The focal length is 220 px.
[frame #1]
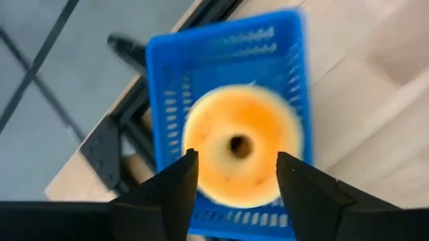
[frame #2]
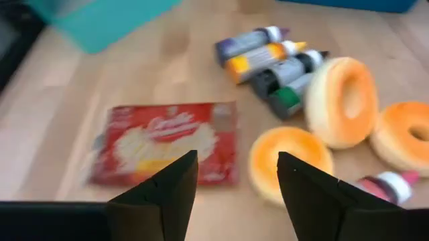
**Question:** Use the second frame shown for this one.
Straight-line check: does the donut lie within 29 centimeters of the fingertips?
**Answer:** yes

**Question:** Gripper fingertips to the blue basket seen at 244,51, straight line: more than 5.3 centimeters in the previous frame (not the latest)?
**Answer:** yes

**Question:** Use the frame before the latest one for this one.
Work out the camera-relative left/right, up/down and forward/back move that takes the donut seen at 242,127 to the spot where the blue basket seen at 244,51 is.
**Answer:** right 0.7 centimeters, up 6.3 centimeters and forward 4.0 centimeters

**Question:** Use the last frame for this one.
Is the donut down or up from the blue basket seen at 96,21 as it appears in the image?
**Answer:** down

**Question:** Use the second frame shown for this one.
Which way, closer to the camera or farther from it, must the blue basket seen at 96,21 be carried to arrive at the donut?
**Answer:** closer

